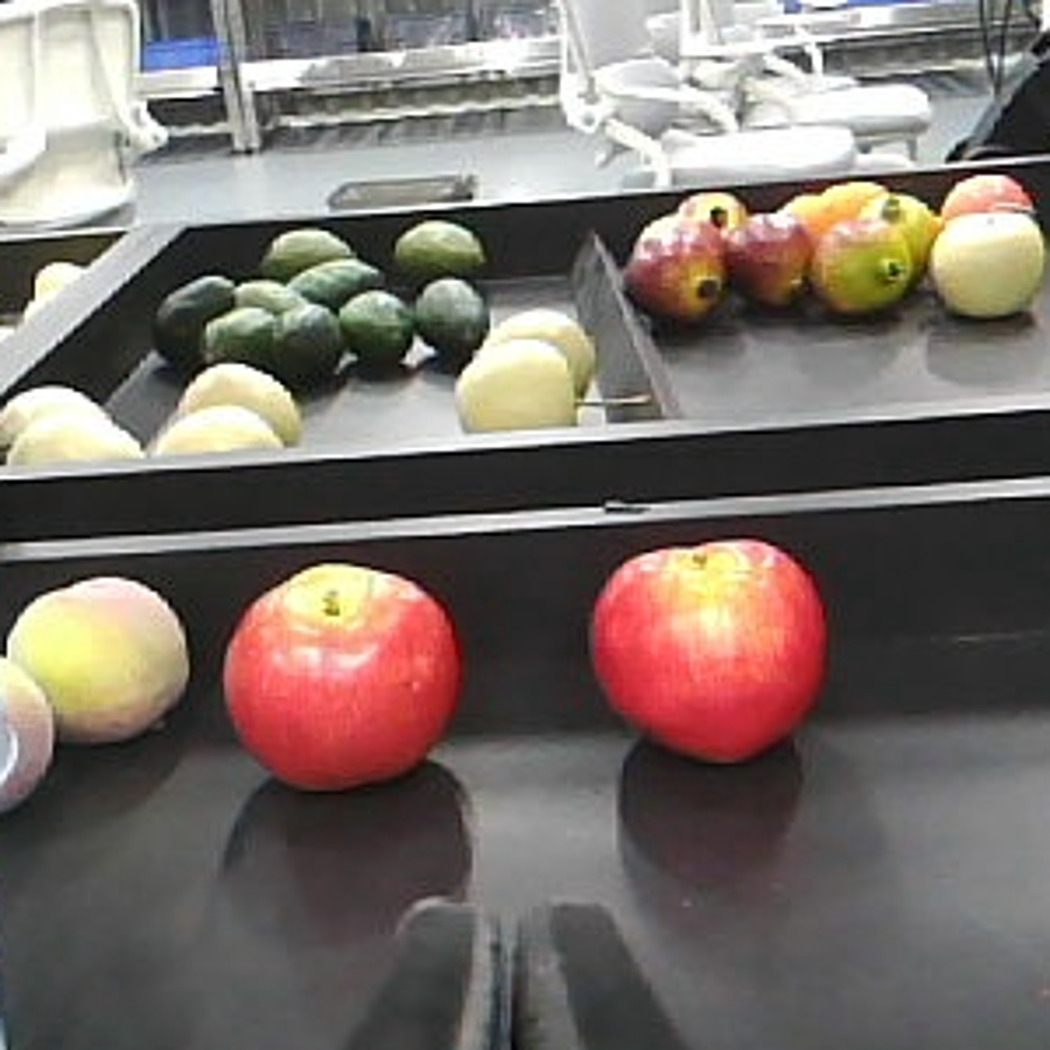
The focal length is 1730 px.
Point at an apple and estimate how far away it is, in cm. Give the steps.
Position in the image: (344, 670)
Opposite edges: (225, 677), (460, 677)
Apparent size = 460 - 225 = 235 px
Real size ~ 9.8 cm
Distance from the camera = focal length * real size / apparent size = 1730 * 9.8 / 235 = 72.1 cm
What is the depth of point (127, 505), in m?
0.935
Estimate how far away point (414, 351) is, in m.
1.402
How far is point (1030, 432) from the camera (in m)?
0.905
